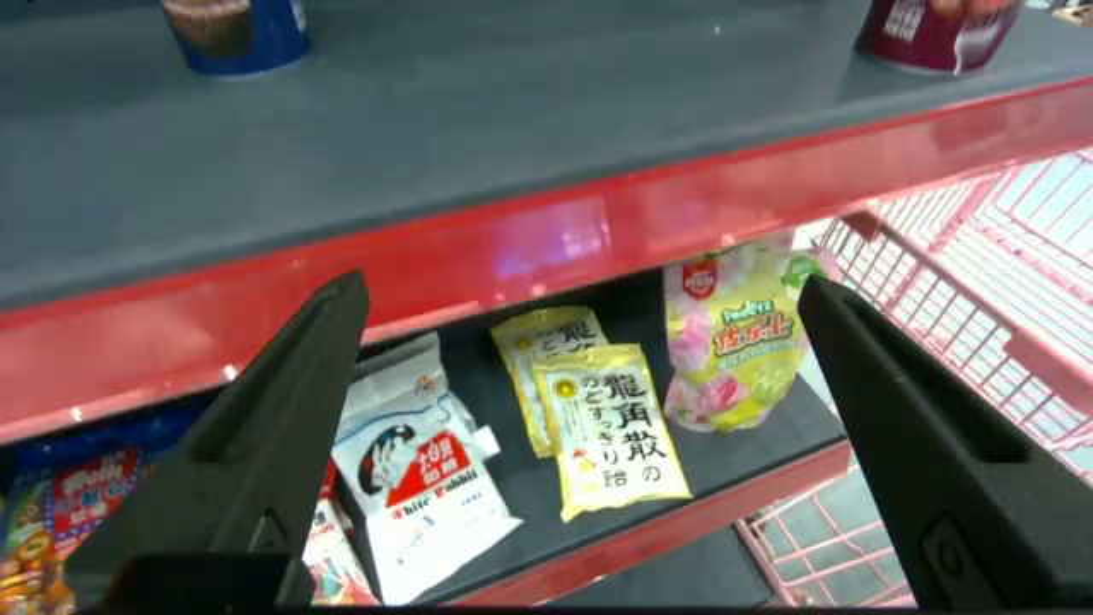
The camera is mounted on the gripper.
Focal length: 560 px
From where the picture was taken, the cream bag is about 58 cm away.
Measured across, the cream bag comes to 12 cm.
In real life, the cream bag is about 18 cm long.
